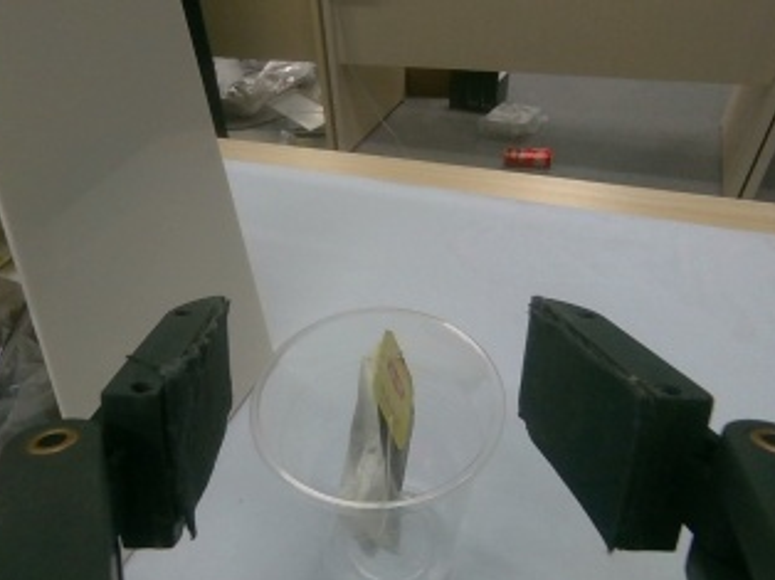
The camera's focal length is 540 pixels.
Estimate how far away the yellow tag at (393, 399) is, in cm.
16.3
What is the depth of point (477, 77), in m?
1.942
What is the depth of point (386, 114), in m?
2.032
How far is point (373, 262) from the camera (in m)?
0.344
